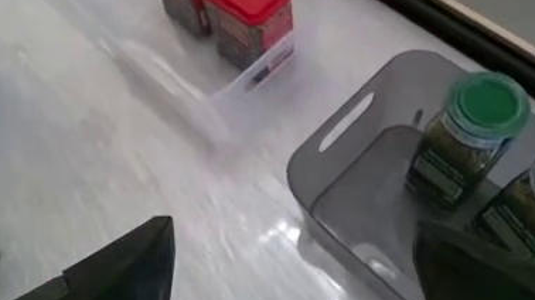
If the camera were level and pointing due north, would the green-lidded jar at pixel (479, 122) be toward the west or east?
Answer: east
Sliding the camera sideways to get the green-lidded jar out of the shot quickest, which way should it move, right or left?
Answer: left
